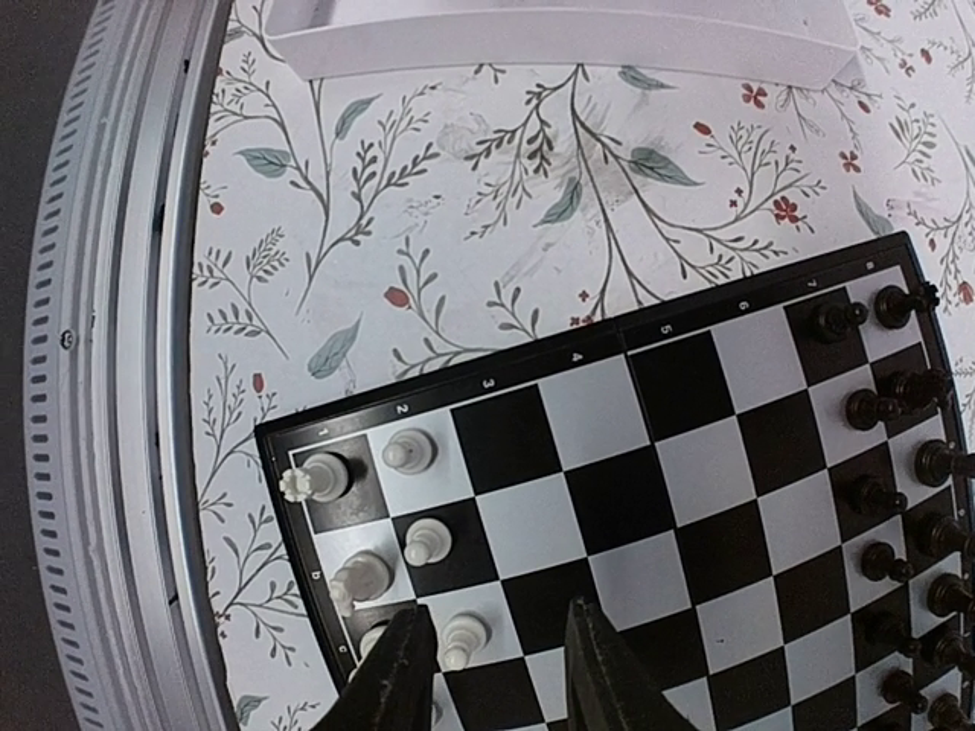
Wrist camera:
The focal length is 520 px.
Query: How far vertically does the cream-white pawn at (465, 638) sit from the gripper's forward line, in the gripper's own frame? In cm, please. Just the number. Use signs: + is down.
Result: 6.9
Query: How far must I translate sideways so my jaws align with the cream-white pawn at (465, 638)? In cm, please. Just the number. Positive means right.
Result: -1.0
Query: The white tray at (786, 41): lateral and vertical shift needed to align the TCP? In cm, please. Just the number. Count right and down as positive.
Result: [12.4, -13.8]
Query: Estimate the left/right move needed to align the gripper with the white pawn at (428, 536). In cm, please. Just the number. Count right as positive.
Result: -2.1
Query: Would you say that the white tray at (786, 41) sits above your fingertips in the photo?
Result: yes
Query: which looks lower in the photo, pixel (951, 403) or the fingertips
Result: the fingertips
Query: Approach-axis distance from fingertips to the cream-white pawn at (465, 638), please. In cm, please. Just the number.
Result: 4.4
